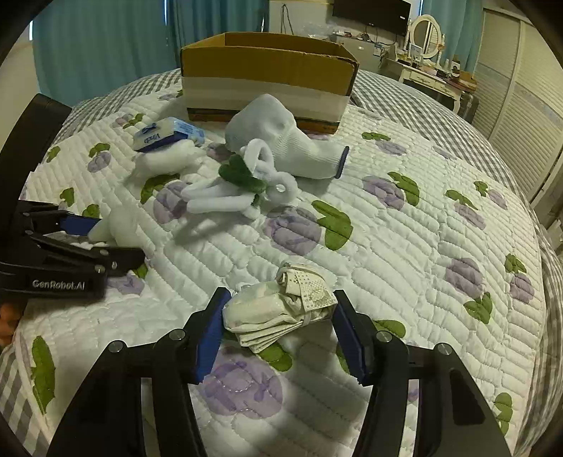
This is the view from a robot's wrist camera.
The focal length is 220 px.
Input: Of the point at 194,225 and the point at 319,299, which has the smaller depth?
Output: The point at 319,299.
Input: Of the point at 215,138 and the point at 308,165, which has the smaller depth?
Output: The point at 308,165.
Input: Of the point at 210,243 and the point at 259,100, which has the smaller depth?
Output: The point at 210,243.
